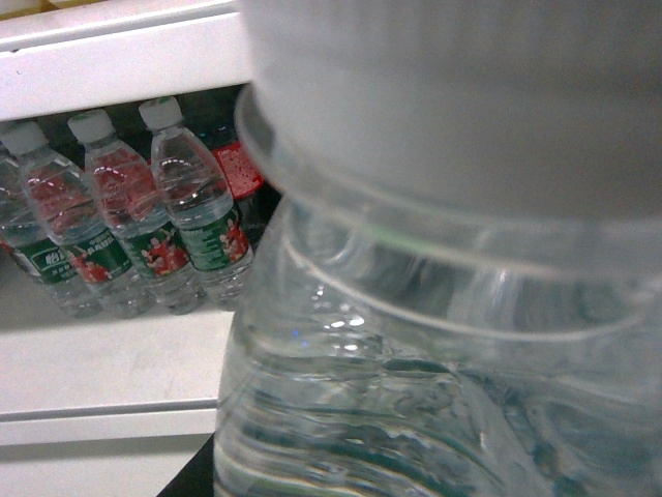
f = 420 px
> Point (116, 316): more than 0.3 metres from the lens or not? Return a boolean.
true
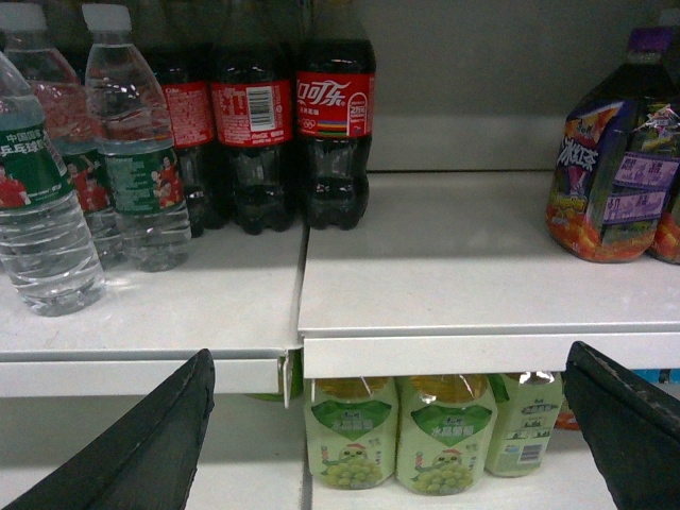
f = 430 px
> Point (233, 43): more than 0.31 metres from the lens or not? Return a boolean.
true
